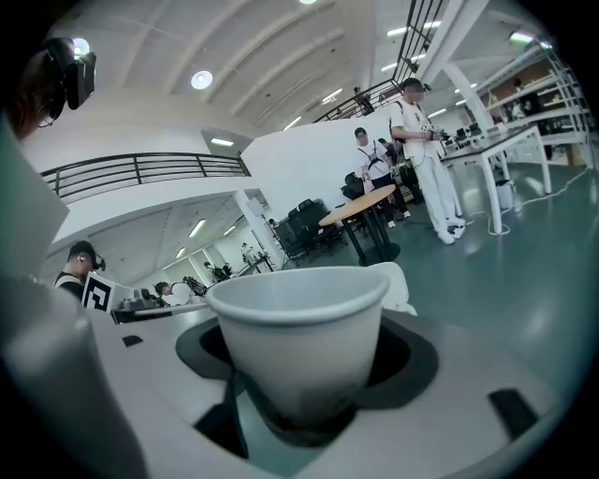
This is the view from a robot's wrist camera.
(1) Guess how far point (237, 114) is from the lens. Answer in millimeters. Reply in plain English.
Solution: The depth of point (237, 114) is 4459 millimeters.
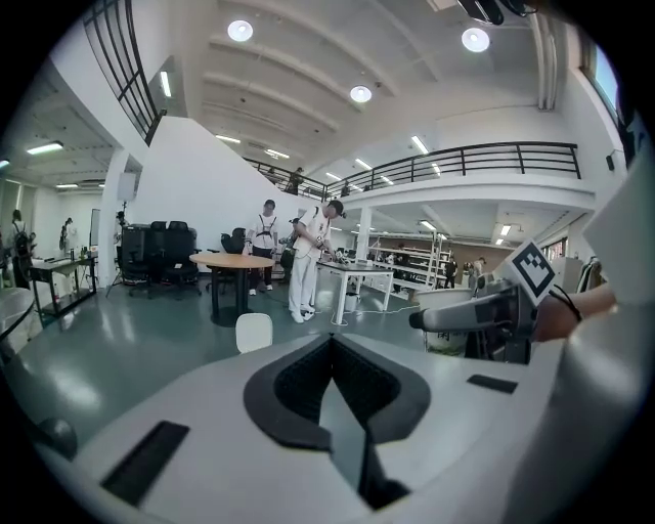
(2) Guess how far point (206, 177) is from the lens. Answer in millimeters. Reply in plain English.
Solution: The depth of point (206, 177) is 2484 millimeters.
